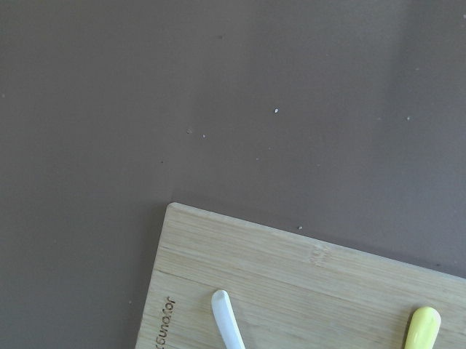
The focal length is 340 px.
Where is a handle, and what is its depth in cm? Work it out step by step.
Pixel: (222, 309)
Edge pixels: (217, 323), (234, 318)
Apparent size = √((234 - 217)² + (323 - 318)²) = 18 px
Real size ≈ 1.6 cm
Distance = focal length × real size / apparent size = 340 × 1.6 / 18 = 30.2 cm
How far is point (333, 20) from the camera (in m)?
0.30
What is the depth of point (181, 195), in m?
0.33
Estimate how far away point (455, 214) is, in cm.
28.7
